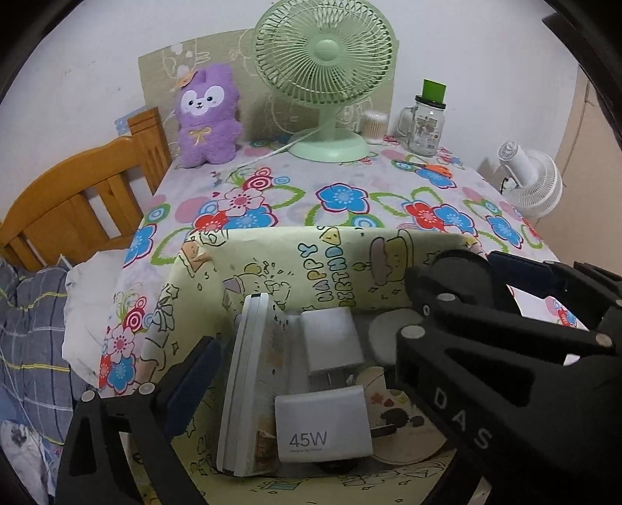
Query: Measure the straight-line distance from pixel (321, 420) to pixel (257, 434).
A: 1.2 centimeters
B: 3.8 centimeters
C: 2.2 centimeters
Result: B: 3.8 centimeters
Query: Estimate the camera's range to pixel (321, 420).
A: 6.1 centimeters
B: 47.1 centimeters
C: 12.1 centimeters
D: 23.9 centimeters
Result: C: 12.1 centimeters
Query: What's the distance to pixel (158, 356) from the camera position?
A: 17.1 centimeters
B: 9.2 centimeters
Result: B: 9.2 centimeters
Query: is pixel (367, 174) further away than 80 centimeters from cam
A: Yes
B: No
Result: B: No
Query: the depth at pixel (293, 83)?
A: 18.0 centimeters
B: 41.4 centimeters
C: 27.3 centimeters
Result: C: 27.3 centimeters
Query: nearer the camera? pixel (202, 259) or pixel (257, 434)
A: pixel (257, 434)
B: pixel (202, 259)
Result: A: pixel (257, 434)
Query: Say the depth of pixel (254, 105).
A: 83.3 centimeters
B: 308.7 centimeters
C: 160.4 centimeters
D: 43.3 centimeters
Result: D: 43.3 centimeters
